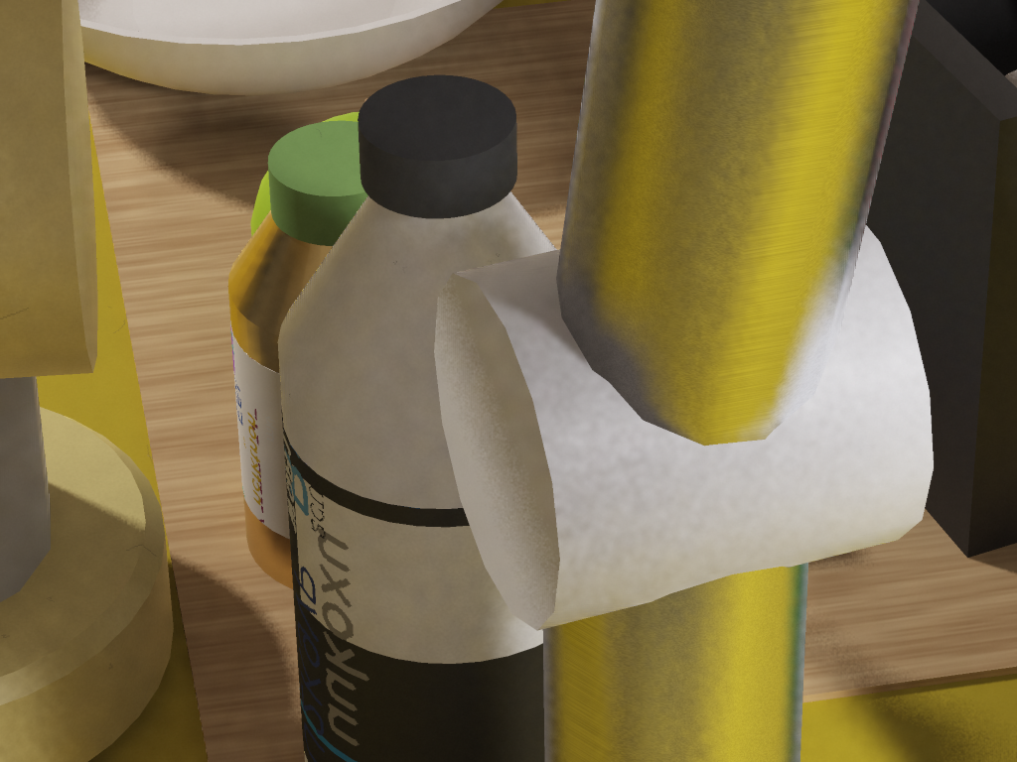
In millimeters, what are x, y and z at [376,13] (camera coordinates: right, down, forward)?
(-37, -104, 1063)

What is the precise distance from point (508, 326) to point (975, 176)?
255 mm

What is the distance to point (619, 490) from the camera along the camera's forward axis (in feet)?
1.921

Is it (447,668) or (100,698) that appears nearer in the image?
(447,668)

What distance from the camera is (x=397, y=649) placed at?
0.751 metres

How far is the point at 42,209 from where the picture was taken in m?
0.734

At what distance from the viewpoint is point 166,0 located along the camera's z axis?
1071 mm

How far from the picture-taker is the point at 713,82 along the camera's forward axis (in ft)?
1.721

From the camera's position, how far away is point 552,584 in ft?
1.948

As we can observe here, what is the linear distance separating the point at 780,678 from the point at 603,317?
8.9 centimetres

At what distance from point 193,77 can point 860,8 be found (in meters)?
0.498

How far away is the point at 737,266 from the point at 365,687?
0.231 meters

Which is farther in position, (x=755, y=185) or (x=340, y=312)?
(x=340, y=312)

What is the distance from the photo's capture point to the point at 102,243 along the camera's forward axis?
985mm

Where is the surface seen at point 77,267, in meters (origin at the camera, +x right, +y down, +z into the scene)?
(-0.085, -0.022, 0.743)

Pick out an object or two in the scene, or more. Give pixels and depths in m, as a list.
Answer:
- bottle (381,454): 0.723 m

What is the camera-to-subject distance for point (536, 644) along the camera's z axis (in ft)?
2.478

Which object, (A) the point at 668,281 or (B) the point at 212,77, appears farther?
(B) the point at 212,77
